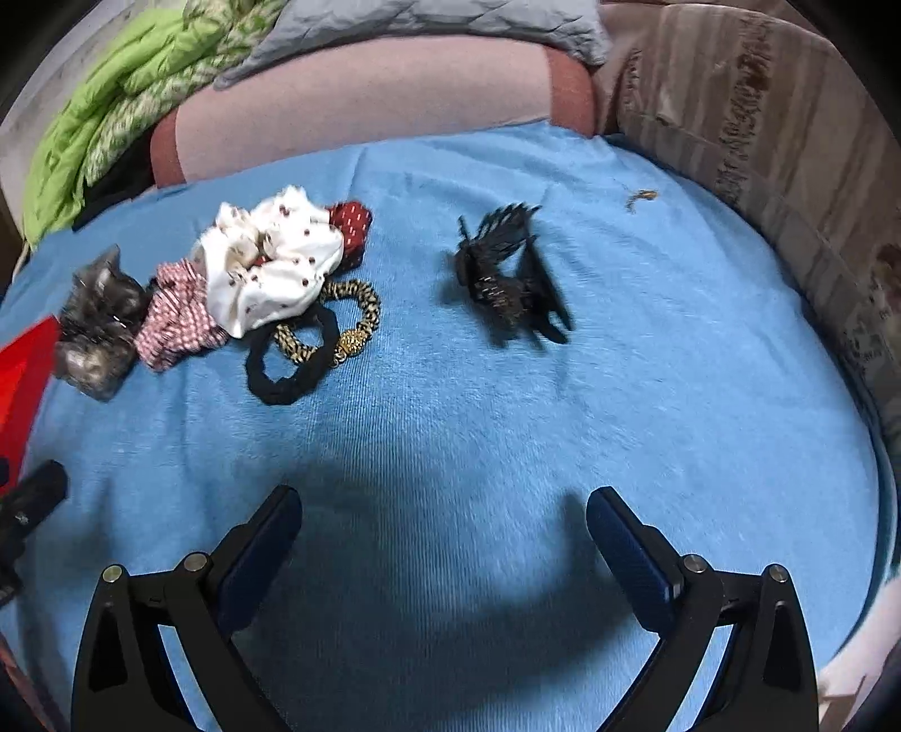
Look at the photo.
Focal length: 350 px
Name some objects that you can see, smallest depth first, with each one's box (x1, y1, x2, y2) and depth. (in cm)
black hair tie: [246, 302, 340, 405]; 14.6 cm
black hair claw clip: [455, 204, 574, 343]; 15.2 cm
pink checkered scrunchie: [135, 259, 229, 372]; 15.2 cm
white satin scrunchie: [191, 186, 344, 338]; 15.5 cm
leopard print hair tie: [274, 279, 381, 368]; 16.2 cm
red patterned scrunchie: [327, 201, 372, 273]; 19.9 cm

